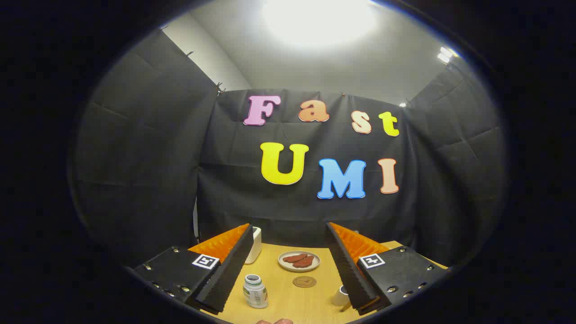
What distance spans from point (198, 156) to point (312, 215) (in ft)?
2.930

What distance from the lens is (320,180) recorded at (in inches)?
34.97

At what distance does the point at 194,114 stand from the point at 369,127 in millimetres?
1304

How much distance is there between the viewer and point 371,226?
2.544ft

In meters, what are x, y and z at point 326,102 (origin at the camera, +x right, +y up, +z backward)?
(0.277, 0.566, -1.052)

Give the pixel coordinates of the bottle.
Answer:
[255, 291]

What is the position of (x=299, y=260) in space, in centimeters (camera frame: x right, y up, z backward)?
(3.7, -53.1, -54.2)

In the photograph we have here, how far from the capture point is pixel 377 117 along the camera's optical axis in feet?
3.310

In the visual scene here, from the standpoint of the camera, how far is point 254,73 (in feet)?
5.135

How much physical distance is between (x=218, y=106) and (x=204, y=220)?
102.7cm

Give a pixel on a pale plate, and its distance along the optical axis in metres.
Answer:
(299, 261), 0.536 metres

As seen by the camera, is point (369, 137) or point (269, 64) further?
point (269, 64)

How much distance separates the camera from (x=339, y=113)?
3.350 ft

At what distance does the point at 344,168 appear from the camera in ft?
2.966

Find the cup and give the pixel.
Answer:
(340, 295)

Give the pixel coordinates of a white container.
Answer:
[255,246]

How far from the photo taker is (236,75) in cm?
146.7

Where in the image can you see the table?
(288, 301)

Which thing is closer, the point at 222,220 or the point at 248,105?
the point at 222,220

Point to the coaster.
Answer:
(304,281)

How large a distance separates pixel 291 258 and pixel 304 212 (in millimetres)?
346

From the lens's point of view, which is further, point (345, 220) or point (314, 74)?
point (314, 74)

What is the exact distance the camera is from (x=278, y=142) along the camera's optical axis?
96.1 cm
